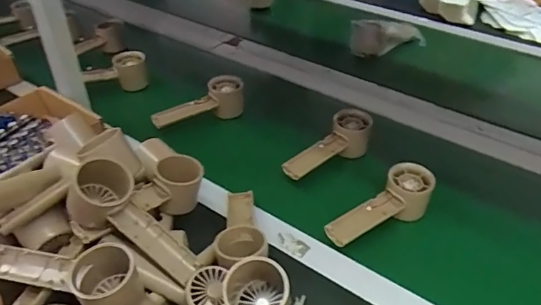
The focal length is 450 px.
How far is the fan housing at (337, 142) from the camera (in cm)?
67.0
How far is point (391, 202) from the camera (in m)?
0.547
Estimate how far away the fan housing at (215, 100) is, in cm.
75.9
